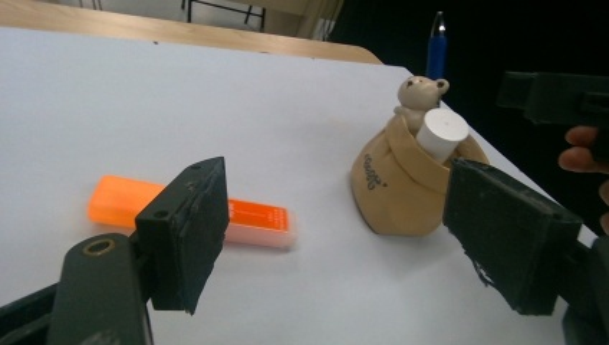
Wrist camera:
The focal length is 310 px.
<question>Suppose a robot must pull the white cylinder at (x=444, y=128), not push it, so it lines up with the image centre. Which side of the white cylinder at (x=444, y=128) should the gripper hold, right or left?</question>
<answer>left</answer>
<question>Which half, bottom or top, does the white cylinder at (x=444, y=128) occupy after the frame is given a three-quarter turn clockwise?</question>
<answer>top</answer>
